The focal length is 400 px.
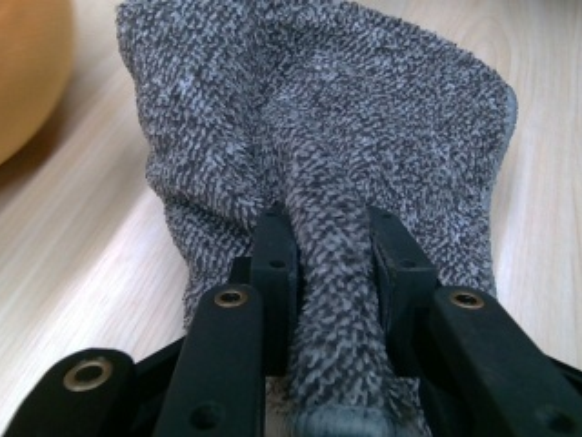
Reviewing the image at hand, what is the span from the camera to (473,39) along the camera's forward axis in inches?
8.15

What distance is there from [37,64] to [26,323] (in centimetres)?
8.6

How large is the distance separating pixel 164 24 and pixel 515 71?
0.17m

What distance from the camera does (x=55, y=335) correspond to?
0.414 ft

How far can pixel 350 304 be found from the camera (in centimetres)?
7.4

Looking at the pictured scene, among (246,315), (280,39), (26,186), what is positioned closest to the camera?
(246,315)

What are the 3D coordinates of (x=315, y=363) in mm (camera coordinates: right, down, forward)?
(4, 25, 68)

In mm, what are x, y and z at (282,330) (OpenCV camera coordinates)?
(-2, 21, 74)

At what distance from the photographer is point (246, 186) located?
97 mm

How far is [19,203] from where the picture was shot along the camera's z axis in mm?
150

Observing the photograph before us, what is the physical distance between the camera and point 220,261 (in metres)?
0.10

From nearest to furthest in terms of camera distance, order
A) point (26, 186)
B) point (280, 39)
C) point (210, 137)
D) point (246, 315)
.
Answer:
point (246, 315)
point (210, 137)
point (280, 39)
point (26, 186)

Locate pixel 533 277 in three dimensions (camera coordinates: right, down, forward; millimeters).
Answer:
(87, 21, 141)

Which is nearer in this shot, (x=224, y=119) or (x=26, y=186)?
(x=224, y=119)

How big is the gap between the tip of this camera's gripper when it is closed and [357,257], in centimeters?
3.2

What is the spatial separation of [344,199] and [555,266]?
0.10 metres

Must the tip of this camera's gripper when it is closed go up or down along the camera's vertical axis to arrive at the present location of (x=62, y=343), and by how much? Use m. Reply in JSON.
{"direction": "down", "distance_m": 0.032}

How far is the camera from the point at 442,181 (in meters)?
0.11

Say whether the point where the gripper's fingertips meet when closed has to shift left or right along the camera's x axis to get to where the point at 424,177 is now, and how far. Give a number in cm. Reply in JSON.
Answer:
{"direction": "right", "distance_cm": 2.7}

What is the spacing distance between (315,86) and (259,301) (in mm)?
77

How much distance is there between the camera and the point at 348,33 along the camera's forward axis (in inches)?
5.03

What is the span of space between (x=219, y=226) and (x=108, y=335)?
60 millimetres

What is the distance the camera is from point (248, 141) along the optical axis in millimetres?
104

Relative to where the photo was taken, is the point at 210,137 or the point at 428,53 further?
the point at 428,53

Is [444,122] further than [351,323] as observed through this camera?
Yes

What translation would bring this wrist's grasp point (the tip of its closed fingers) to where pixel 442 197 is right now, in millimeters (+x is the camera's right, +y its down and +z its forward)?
(32, -13, -5)

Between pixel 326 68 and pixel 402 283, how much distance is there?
0.08 m
